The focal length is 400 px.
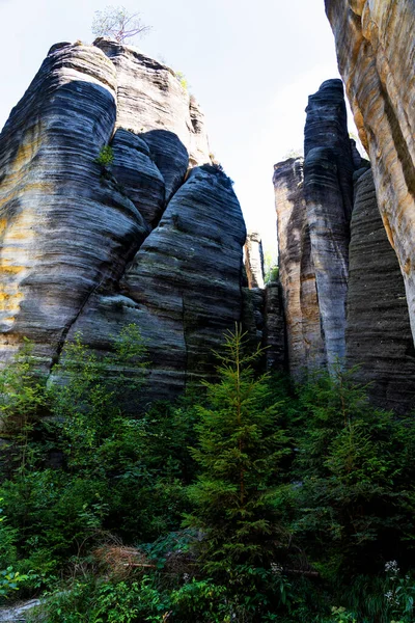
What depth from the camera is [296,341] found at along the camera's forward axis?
18672 mm

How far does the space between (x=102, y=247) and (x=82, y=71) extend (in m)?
7.02

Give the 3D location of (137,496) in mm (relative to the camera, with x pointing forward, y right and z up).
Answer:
(6793, -1196, -3163)

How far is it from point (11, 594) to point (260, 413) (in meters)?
3.88

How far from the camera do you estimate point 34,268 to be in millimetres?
10406

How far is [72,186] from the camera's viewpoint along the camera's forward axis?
449 inches

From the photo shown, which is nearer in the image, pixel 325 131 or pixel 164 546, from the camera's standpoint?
pixel 164 546

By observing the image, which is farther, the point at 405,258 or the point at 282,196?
the point at 282,196

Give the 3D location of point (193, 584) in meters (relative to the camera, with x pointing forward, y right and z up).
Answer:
(4.45, -0.16, -3.05)

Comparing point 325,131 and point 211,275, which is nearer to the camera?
point 211,275

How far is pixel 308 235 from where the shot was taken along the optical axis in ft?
60.4

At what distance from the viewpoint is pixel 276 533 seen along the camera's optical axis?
15.1ft

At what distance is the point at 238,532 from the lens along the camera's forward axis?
4.37m

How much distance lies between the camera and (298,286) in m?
19.3

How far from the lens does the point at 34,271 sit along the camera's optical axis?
10.4 m

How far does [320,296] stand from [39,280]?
9.61m

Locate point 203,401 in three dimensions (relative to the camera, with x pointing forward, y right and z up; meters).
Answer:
(10.88, -0.10, -2.46)

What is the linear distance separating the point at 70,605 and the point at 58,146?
36.9ft

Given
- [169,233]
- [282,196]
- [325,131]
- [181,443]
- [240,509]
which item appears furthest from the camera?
[282,196]

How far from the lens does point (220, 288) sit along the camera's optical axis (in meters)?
13.6

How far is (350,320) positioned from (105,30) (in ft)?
71.6

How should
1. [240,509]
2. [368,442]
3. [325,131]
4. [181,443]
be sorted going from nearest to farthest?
[240,509]
[368,442]
[181,443]
[325,131]

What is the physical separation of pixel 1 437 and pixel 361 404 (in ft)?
24.2
